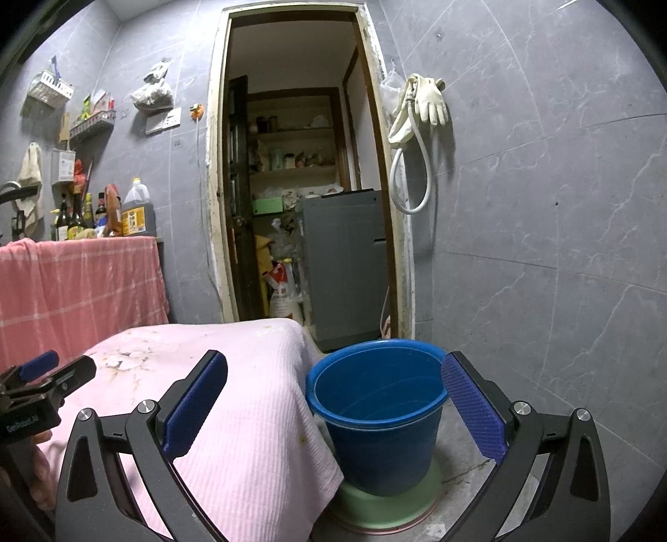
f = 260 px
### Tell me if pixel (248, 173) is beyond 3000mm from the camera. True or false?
False

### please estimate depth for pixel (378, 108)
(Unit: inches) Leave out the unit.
36.4

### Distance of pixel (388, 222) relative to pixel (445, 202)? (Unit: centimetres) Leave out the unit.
27.6

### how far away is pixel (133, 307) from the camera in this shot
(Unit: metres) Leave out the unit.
0.592

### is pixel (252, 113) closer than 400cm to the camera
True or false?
True

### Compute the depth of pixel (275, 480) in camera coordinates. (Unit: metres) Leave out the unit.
0.174

